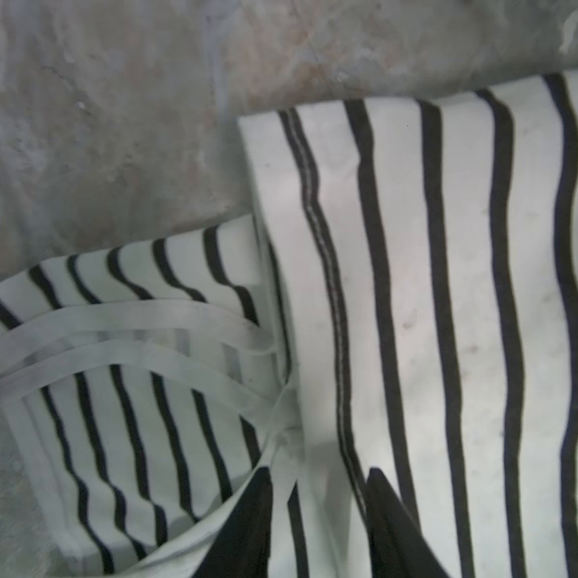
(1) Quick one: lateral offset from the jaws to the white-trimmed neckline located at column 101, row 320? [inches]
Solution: My estimate is 3.4 inches left.
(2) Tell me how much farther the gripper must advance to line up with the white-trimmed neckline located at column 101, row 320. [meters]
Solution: That'd be 0.052 meters.
